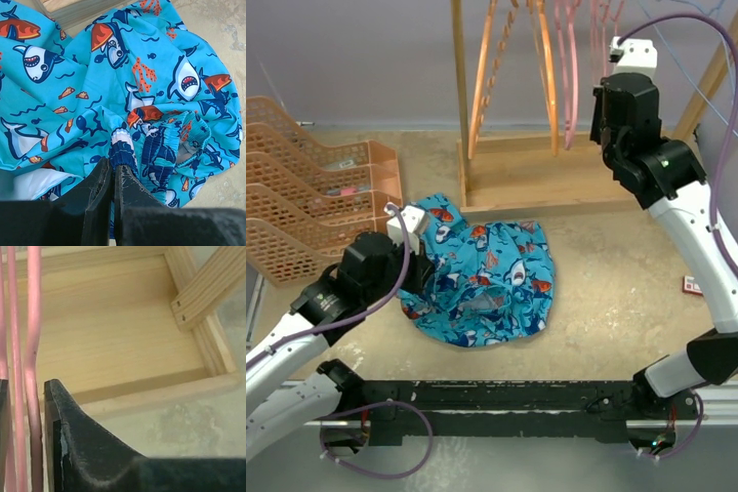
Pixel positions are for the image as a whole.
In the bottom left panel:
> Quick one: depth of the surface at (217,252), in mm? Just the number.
482
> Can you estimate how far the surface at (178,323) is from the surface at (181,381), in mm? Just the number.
82
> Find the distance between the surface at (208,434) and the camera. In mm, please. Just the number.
574
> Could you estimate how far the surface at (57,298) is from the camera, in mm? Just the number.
576
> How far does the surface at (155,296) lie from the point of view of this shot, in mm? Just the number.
616
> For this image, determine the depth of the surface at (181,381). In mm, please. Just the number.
583
